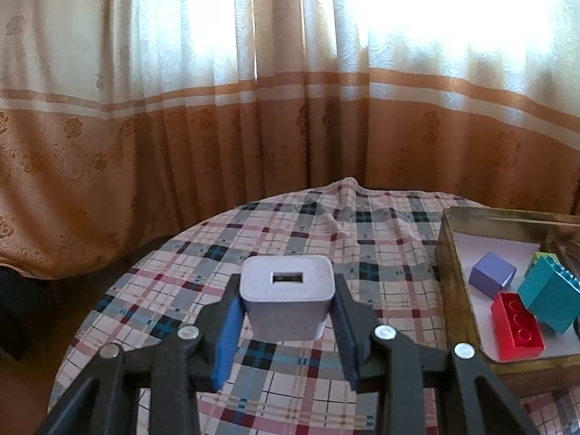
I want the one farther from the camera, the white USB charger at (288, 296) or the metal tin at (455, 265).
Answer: The metal tin
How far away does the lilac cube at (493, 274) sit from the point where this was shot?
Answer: 19.0 centimetres
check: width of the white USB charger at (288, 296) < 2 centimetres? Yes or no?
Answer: No
